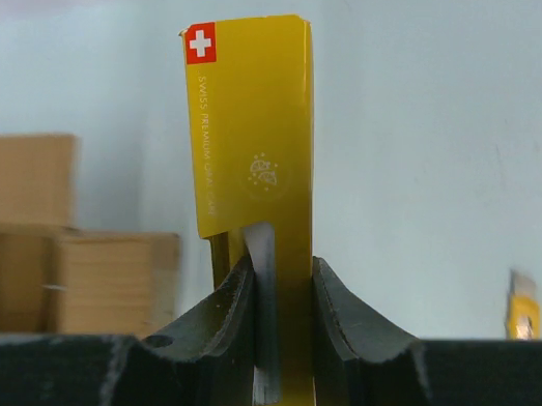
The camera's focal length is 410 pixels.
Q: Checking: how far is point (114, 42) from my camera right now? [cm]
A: 54.7
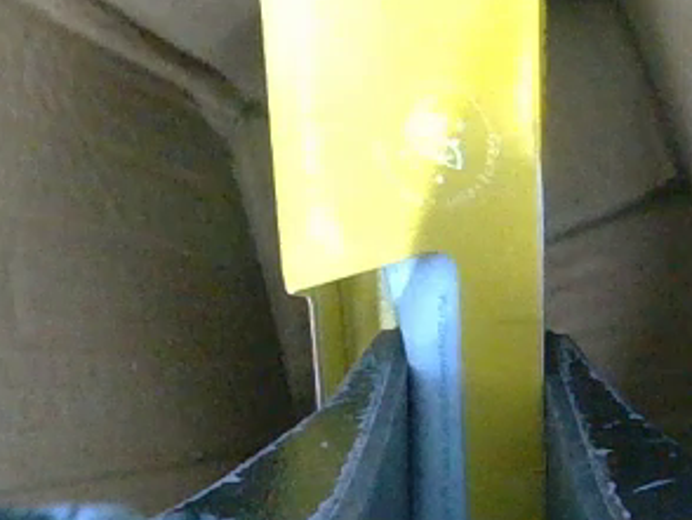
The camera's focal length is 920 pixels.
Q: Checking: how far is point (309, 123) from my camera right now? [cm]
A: 12.5
